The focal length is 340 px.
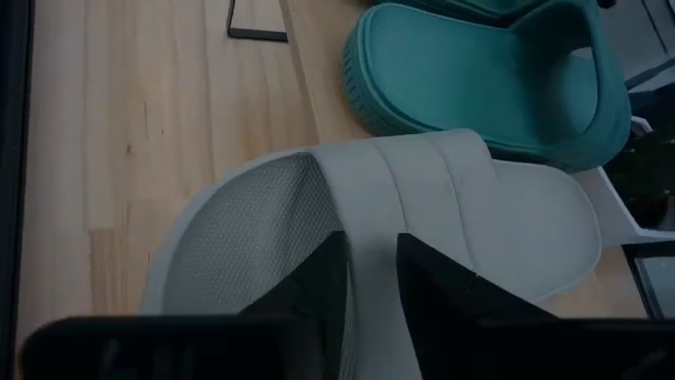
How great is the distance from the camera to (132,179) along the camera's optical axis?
0.272 meters

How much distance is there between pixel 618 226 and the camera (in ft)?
1.042

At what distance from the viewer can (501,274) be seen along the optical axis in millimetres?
136

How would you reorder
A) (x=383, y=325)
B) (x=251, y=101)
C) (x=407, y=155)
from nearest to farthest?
(x=383, y=325), (x=407, y=155), (x=251, y=101)

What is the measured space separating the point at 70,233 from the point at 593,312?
58.9cm

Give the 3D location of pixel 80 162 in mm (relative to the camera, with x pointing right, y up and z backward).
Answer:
(-200, 24, -261)

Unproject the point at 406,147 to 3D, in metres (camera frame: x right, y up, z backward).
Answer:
(0.026, 0.018, -0.135)

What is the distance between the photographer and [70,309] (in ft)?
0.763

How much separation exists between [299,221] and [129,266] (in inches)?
7.66

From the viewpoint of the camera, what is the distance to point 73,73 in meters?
0.276

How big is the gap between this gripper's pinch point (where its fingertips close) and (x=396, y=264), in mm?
10

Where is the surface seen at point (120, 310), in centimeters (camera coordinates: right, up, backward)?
(-15.8, -8.5, -24.4)

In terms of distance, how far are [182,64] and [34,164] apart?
14.4 cm

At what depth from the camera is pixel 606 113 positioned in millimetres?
201

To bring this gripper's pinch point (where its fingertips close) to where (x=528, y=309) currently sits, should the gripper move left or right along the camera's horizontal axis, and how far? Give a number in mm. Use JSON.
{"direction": "right", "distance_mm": 24}

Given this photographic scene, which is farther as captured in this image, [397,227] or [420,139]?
[420,139]

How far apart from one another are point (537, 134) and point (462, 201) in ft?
0.404

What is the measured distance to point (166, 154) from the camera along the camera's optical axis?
0.947 feet

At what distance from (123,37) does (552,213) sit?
1.205ft

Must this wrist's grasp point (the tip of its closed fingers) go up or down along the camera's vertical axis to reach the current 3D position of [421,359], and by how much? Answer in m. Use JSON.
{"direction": "down", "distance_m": 0.022}

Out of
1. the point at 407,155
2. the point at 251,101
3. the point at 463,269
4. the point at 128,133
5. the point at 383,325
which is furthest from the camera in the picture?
the point at 251,101

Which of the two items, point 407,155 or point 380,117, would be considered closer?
point 407,155

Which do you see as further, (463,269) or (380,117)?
(380,117)

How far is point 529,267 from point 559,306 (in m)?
0.320

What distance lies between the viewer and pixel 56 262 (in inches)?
9.31

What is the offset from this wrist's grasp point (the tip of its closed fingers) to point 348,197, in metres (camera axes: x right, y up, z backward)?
(-0.007, 0.017, -0.004)

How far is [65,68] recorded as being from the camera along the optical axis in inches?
10.81
